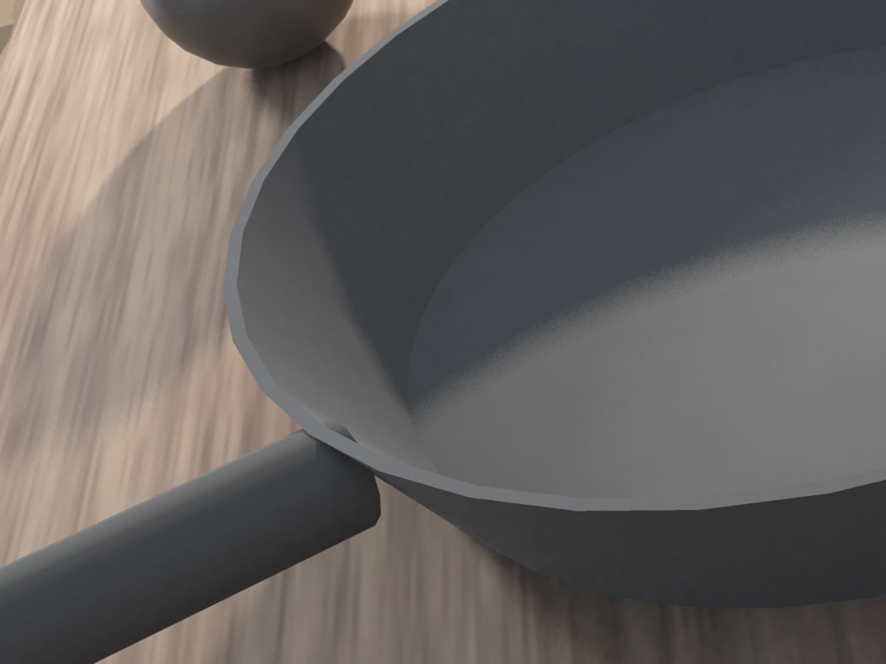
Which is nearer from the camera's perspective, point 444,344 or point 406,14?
point 444,344

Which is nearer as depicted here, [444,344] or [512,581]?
[512,581]

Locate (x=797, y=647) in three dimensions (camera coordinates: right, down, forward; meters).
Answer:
(0.062, 0.055, 0.386)

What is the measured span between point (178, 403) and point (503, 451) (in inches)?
3.70

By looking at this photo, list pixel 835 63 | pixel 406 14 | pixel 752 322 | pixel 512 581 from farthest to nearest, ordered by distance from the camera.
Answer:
pixel 406 14, pixel 835 63, pixel 752 322, pixel 512 581

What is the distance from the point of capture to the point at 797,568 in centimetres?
37.7

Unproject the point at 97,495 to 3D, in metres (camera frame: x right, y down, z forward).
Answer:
(-0.076, 0.036, 0.489)

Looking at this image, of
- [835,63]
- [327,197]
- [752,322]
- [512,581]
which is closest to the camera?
[512,581]

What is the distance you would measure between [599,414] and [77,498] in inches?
4.76

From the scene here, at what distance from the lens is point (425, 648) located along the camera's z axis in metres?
0.41

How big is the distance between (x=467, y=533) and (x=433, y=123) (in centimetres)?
13.1

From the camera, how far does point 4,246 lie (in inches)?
23.57

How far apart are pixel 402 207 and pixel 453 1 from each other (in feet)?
0.18

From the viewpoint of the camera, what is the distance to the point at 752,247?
483 mm

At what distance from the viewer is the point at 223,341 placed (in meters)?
0.53

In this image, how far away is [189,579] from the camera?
38.4 cm

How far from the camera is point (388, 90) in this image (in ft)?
1.71

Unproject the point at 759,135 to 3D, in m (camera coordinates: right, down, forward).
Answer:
(0.074, -0.046, 0.520)

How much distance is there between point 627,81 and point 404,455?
14.2 cm

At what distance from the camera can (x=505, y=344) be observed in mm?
481

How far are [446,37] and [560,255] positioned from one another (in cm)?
6.5

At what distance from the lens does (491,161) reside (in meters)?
0.53
